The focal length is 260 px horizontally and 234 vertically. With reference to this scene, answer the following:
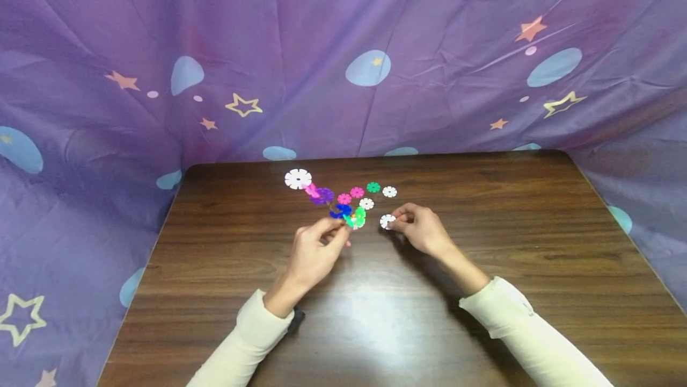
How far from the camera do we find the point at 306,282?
377mm

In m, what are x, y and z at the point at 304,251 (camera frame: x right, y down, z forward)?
(-0.042, 0.089, 0.371)

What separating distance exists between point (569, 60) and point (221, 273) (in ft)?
2.419

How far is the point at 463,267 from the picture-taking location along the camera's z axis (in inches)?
15.41

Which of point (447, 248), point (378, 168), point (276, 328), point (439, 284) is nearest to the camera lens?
point (276, 328)

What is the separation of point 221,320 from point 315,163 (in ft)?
1.477

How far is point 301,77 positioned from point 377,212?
338 millimetres

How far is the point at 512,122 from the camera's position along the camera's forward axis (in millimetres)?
553

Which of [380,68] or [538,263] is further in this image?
[538,263]

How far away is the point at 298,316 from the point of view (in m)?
0.444

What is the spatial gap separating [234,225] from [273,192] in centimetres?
12.6

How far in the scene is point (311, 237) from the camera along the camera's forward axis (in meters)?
0.372

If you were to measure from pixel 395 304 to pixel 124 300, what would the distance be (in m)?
0.510

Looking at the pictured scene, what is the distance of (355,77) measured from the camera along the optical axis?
43.4 cm

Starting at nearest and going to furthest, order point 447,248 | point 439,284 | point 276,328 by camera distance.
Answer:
point 276,328, point 447,248, point 439,284

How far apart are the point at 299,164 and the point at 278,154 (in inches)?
2.82

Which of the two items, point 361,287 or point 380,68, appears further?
point 361,287

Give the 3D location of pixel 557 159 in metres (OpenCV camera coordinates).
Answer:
(0.567, -0.100, 0.668)

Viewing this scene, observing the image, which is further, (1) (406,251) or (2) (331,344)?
(1) (406,251)

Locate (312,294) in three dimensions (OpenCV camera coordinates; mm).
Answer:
(-42, 213, 507)

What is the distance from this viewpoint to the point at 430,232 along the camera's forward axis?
439 mm

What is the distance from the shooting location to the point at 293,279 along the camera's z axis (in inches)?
14.74

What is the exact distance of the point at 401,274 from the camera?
20.48 inches
